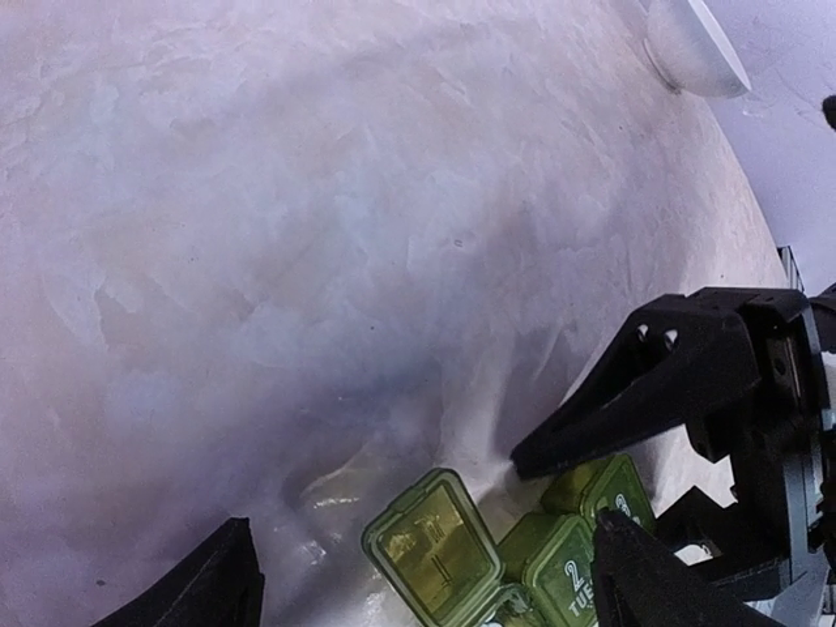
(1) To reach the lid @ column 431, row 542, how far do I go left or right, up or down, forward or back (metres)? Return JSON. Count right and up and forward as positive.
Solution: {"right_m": 0.002, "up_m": -0.003, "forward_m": 0.002}
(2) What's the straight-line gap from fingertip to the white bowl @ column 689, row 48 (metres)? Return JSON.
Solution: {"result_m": 0.377}
